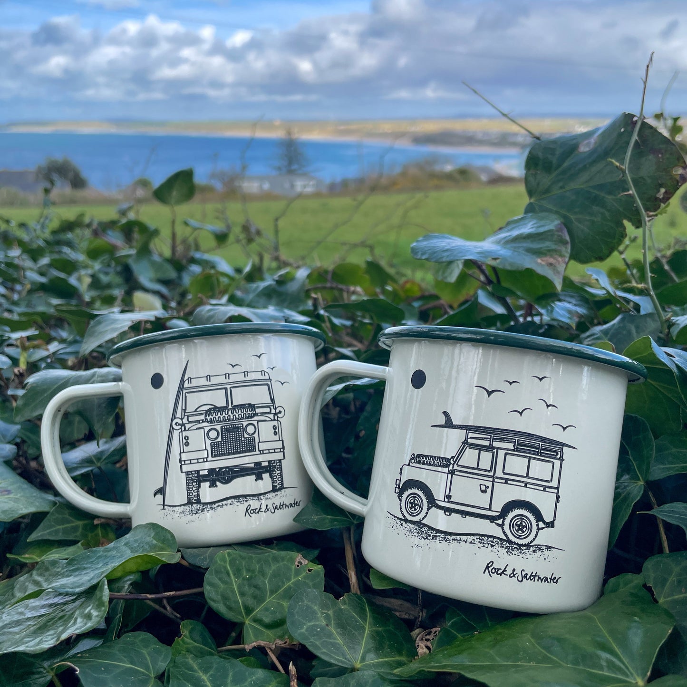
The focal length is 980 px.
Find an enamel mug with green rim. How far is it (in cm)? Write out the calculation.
Position in the image: (486, 464)
Opposite edges: (326, 365), (606, 538)
Span in pixels = √((606 − 326)² + (538 − 365)²) = 329 px
Physical span ≈ 11.2 cm
Depth = focal length × physical span / span in pixels = 980 × 11.2 / 329 = 33.4 cm
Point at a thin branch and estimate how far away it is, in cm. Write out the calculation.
Position in the image: (639, 202)
Opposite edges: (651, 54), (662, 330)
Span in pixels = √((662 − 651)² + (330 − 54)²) = 276 px
Physical span ≈ 11.1 cm
Depth = focal length × physical span / span in pixels = 980 × 11.1 / 276 = 39.4 cm
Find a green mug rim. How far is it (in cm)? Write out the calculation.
Position in the image: (516, 341)
Opposite edges: (386, 329), (643, 366)
Span in pixels = √((643 − 386)² + (366 − 329)²) = 260 px
Physical span ≈ 8.8 cm
Depth = focal length × physical span / span in pixels = 980 × 8.8 / 260 = 33.2 cm
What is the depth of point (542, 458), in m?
0.33
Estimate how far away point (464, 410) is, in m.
0.33
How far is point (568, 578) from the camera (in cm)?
33.3
